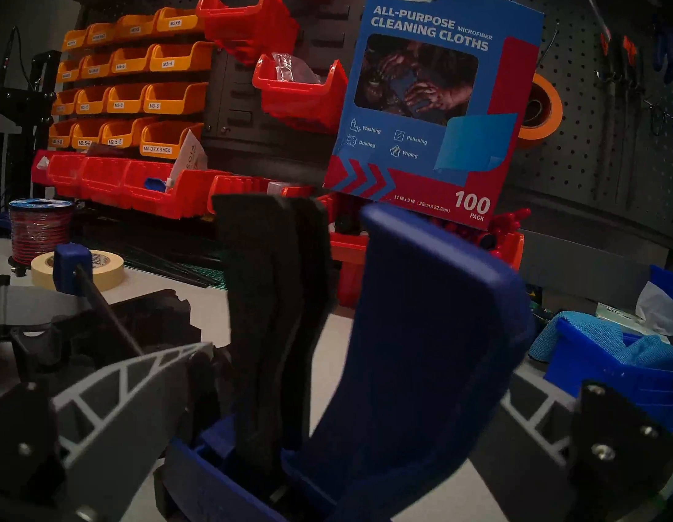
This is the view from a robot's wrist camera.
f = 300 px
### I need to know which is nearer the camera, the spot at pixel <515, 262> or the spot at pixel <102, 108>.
the spot at pixel <515, 262>

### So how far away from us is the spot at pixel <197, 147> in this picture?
around 17.9 inches

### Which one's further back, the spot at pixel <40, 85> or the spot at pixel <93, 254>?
the spot at pixel <40, 85>

